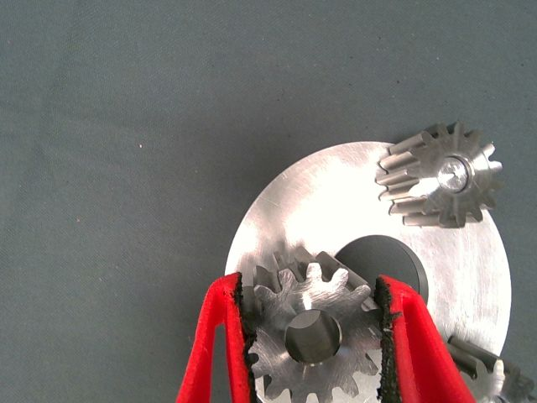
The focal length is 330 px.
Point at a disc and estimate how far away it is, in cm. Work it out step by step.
Pixel: (310, 202)
Edges: (260, 194), (508, 268)
Size in the image = √((508 − 260)² + (268 − 194)²) = 259 px
True size ≈ 12.1 cm
Depth = focal length × true size / size in the image = 330 × 12.1 / 259 = 15.4 cm
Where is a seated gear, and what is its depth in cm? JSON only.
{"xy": [440, 175], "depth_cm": 12.4}
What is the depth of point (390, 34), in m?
0.161
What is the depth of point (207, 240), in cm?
14.0
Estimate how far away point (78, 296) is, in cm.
13.2
